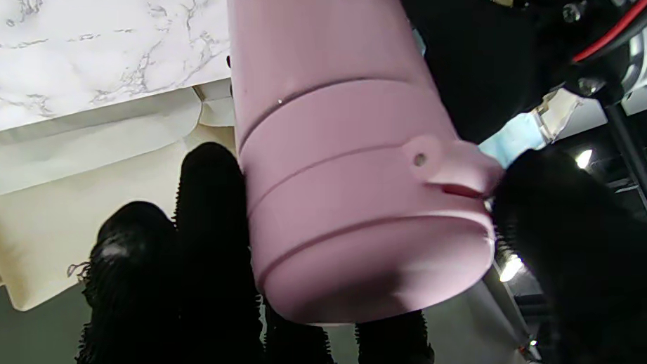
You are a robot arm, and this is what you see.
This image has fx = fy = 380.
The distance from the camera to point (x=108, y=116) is 0.568 m.
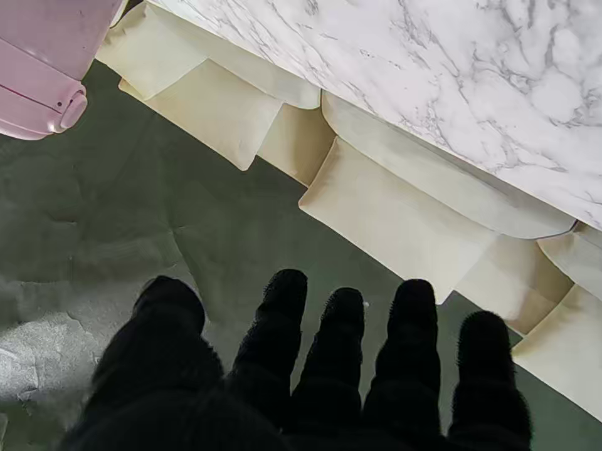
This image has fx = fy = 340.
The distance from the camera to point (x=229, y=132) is 0.678 m.
